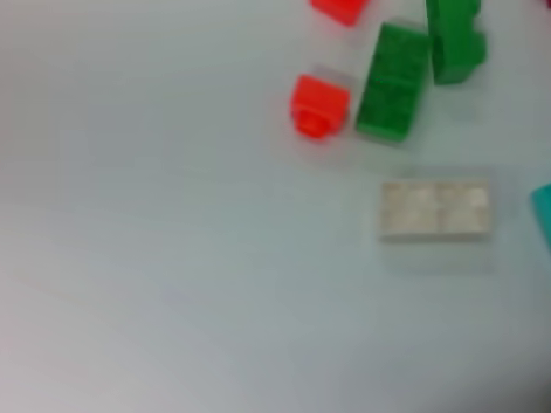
Tell me the distance from the viewpoint to the spot at (x=233, y=151). I need it in millimetres. Return JSON.
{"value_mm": 207}

Quick one: depth of the spot at (x=112, y=15), in millimetres? Return JSON.
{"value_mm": 214}

Give me the range from the camera to the spot at (x=47, y=345). I need it in millimetres. Return JSON.
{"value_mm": 199}

How far apart, point to point, are the spot at (x=47, y=345) and the spot at (x=149, y=281), in millimetres? Return JSON.
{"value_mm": 31}

does the spot at (x=83, y=117) exceed 500 millimetres in distance from the camera
Return JSON.
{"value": false}

